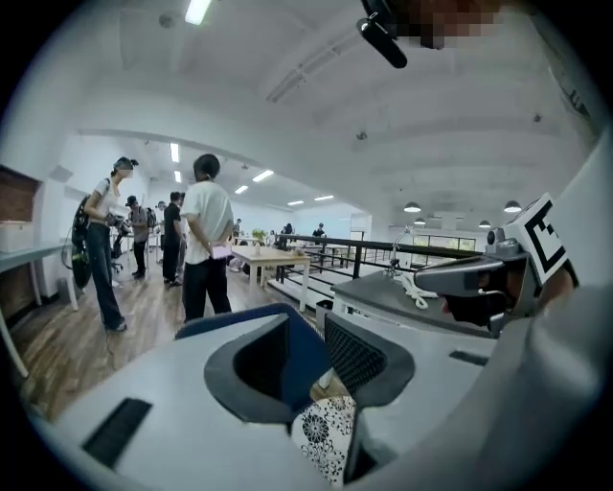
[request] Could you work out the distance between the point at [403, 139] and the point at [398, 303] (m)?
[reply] 4.13 m or so.
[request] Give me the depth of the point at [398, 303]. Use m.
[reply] 0.54 m, roughly.
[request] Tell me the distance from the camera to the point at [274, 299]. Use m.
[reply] About 2.15 m.
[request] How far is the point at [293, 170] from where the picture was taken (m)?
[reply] Approximately 2.68 m.
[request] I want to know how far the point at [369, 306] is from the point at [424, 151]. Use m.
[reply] About 4.64 m, straight-line.
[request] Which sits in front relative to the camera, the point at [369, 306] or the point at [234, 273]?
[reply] That would be the point at [369, 306].
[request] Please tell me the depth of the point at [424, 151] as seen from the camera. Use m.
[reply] Close to 2.89 m.
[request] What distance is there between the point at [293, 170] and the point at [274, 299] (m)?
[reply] Best guess: 2.41 m.
